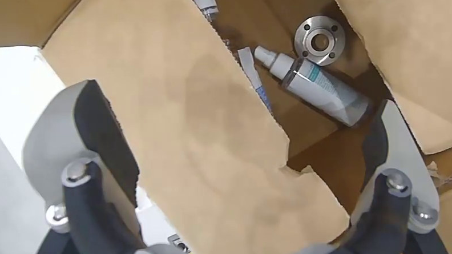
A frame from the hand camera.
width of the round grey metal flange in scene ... 0.056m.
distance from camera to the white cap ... 0.302m.
